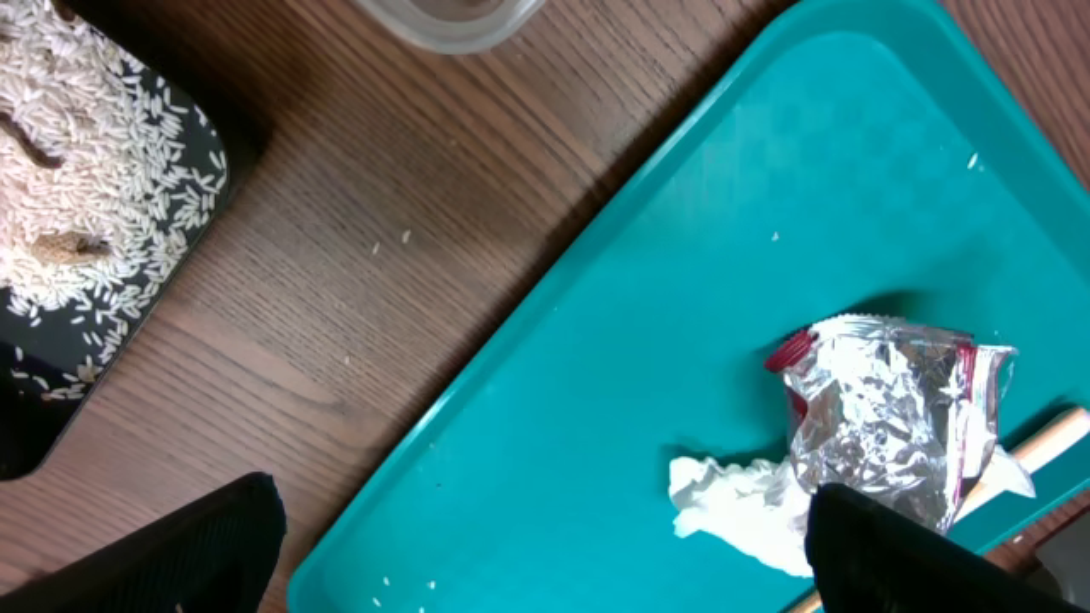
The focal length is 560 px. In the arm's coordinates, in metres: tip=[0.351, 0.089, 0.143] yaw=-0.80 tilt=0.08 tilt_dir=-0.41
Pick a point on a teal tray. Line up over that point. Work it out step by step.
Teal tray: pixel (857, 186)
Where the gripper would land: (518, 240)
Error right in the picture ≈ 0.140 m
Error up in the picture ≈ 0.023 m
Picture right, in the arm's axes = (cos(yaw), sin(yaw)) = (cos(-0.80), sin(-0.80)) = (0.697, -0.717)
Picture up, in the arm's axes = (-sin(yaw), cos(yaw)) = (0.717, 0.697)
Move = error right × picture right + error up × picture up = 0.140 × (0.697, -0.717) + 0.023 × (0.717, 0.697) = (0.114, -0.084) m
Goal = tip + move = (0.351, 0.089) + (0.114, -0.084) = (0.465, 0.005) m
Distance to move = √(0.114² + (-0.084)²) = 0.142 m
Lined up already (within 0.02 m)? 0.142 ≥ 0.02, so no
